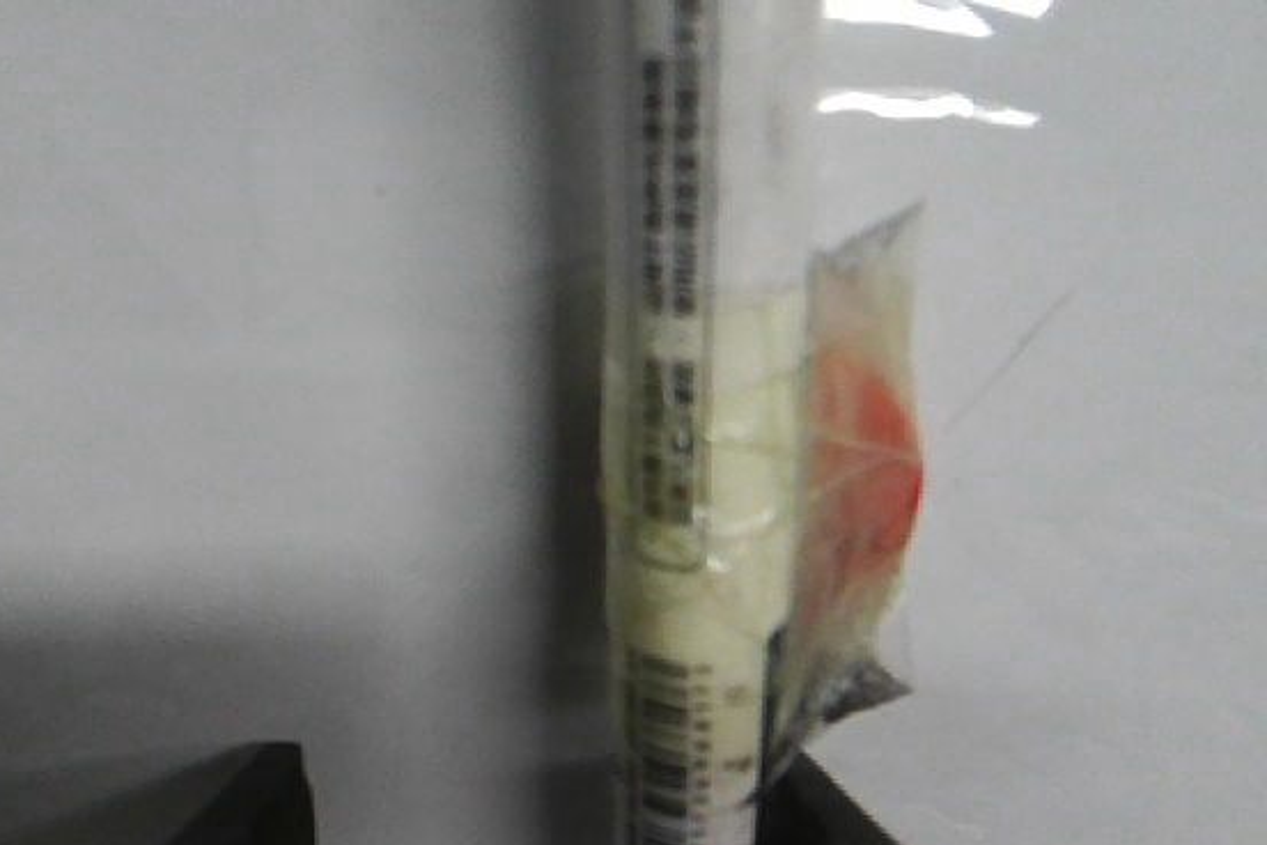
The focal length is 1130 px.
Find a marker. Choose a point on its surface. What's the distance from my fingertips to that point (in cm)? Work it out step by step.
Where the fingertips would meet: at (530, 827), depth ≈ 11.6 cm
Marker: at (708, 251), depth ≈ 7.9 cm
Ahead = object depth - fingertip depth = 7.9 - 11.6 = -3.7 cm
Right of the fingertips ≈ 1.3 cm
Down from the fingertips ≈ -5.1 cm
Distance = √(ahead² + right² + down²) = √((-3.7)² + 1.3² + (-5.1)²) = 6.4 cm
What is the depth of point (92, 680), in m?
0.118
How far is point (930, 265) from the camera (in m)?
0.105
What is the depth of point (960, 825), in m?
0.135
